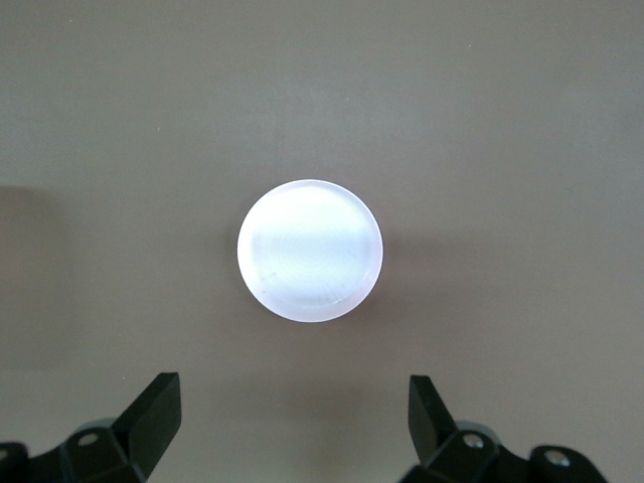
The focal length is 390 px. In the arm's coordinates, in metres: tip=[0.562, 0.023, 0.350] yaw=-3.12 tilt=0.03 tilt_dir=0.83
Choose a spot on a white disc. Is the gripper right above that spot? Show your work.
White disc: at (309, 244)
Where the gripper would land: (319, 251)
Gap right in the picture ~ -0.014 m
Gap up in the picture ~ 0.010 m
Picture right, in the arm's axes = (cos(yaw), sin(yaw)) = (cos(-3.12), sin(-3.12)) = (-1.000, -0.022)
Picture up, in the arm's axes = (-sin(yaw), cos(yaw)) = (0.022, -1.000)
Move = gap right * picture right + gap up * picture up = -0.014 * (-1.000, -0.022) + 0.010 * (0.022, -1.000) = (0.014, -0.010) m
Target = tip + move = (0.562, 0.023) + (0.014, -0.010) = (0.576, 0.013) m
Distance to move = sqrt(0.014**2 + (-0.010)**2) = 0.017 m
Lined up (within 0.02 m)? 0.017 < 0.02, so yes
